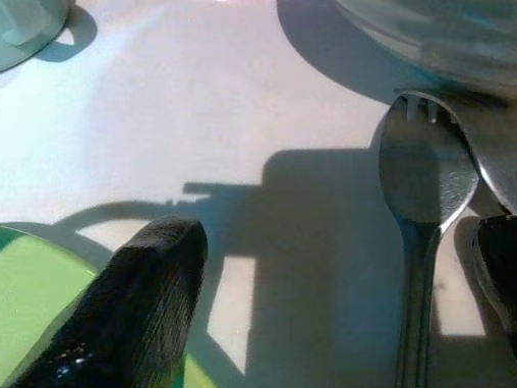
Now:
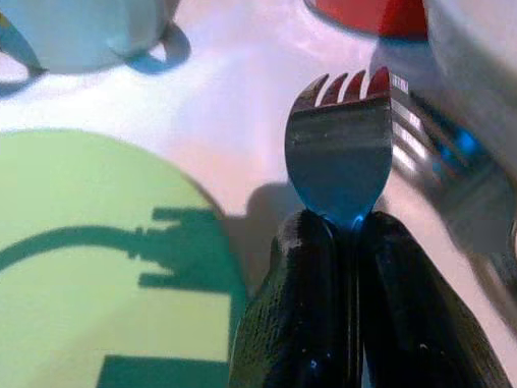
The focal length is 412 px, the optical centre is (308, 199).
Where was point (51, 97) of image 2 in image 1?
out of view
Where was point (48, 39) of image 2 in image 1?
out of view
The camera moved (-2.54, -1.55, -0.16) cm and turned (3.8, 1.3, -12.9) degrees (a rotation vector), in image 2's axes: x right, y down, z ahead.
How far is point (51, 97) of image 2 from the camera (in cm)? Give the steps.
Match in image 1: out of view, so can't triangulate
Depth ≈ 16.3 cm
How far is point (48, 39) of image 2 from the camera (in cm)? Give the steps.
Match in image 1: out of view, so can't triangulate
Depth ≈ 15.7 cm
